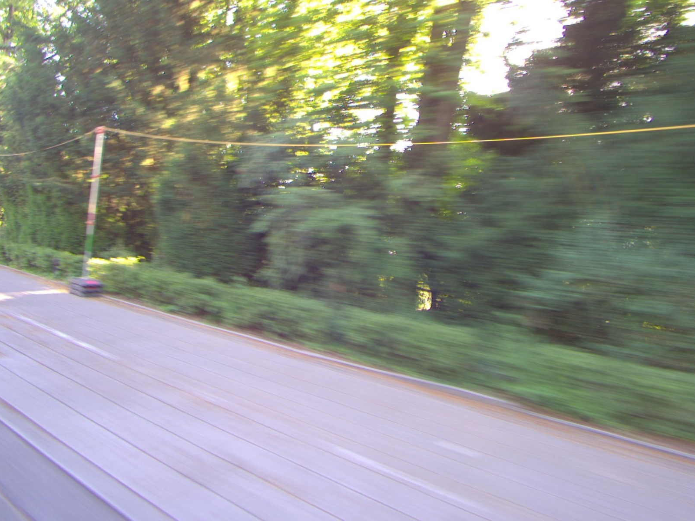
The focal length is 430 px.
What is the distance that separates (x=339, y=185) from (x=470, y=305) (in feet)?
11.1

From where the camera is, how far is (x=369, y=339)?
5.75 m

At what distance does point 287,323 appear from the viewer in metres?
6.56

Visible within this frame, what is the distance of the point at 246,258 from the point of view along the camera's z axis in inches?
359

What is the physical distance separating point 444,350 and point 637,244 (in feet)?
9.26

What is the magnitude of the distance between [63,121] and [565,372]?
41.4 feet

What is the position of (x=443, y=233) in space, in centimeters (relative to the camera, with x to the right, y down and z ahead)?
(177, -48, 796)

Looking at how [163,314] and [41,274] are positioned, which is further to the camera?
[41,274]

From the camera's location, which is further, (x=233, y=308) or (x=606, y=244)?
(x=233, y=308)

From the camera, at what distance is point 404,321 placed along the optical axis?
5547 millimetres

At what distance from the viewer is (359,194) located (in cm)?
824

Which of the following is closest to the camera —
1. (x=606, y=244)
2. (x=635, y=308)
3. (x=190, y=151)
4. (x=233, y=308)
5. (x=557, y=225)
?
(x=635, y=308)

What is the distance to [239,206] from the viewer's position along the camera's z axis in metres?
8.96

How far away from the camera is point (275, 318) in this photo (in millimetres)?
6840

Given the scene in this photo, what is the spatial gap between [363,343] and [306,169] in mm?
3731

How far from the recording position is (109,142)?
11388 mm

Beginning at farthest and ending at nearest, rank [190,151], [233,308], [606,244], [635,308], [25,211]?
[25,211], [190,151], [233,308], [606,244], [635,308]

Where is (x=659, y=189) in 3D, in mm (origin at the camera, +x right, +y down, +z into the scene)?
(3668, -797, 5122)

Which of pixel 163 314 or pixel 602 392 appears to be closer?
pixel 602 392

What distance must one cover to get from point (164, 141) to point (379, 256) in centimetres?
582

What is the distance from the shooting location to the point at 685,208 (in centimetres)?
483

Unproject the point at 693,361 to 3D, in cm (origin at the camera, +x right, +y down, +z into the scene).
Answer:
(384, 108, 479)

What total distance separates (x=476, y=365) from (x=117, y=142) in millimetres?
12538
